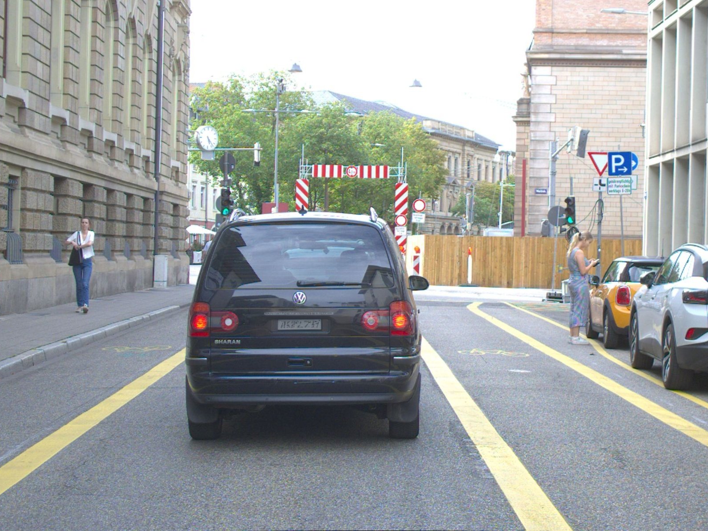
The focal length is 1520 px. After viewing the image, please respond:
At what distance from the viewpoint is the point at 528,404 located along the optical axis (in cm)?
1448

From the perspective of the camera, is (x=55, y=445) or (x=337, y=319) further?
(x=55, y=445)

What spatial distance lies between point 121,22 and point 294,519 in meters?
32.3

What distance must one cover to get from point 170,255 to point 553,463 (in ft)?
118

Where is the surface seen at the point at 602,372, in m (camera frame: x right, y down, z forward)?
(3.03, 1.30, 18.47)

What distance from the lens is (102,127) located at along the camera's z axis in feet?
114

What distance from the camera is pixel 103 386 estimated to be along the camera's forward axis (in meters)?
16.0

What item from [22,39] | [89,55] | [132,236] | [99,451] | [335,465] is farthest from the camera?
[132,236]

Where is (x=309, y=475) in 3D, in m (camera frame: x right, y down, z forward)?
(-0.29, 1.35, 9.84)

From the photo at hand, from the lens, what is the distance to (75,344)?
2085 centimetres

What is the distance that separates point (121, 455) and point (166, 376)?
20.6 ft

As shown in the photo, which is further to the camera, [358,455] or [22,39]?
[22,39]

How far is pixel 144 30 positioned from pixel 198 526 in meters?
35.4

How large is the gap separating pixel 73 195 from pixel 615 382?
1802cm

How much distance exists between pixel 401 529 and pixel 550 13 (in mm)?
57605

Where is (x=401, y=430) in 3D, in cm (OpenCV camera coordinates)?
(35, 122, 1124)

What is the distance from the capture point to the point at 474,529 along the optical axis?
8019 millimetres

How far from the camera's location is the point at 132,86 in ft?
129

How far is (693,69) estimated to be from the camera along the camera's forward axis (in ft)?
132

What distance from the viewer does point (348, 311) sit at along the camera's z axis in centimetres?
1065

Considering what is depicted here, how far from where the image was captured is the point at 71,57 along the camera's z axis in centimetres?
3265

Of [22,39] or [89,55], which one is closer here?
[22,39]

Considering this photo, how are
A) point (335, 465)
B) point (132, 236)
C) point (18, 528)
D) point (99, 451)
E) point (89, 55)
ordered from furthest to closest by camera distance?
point (132, 236) > point (89, 55) > point (99, 451) > point (335, 465) > point (18, 528)
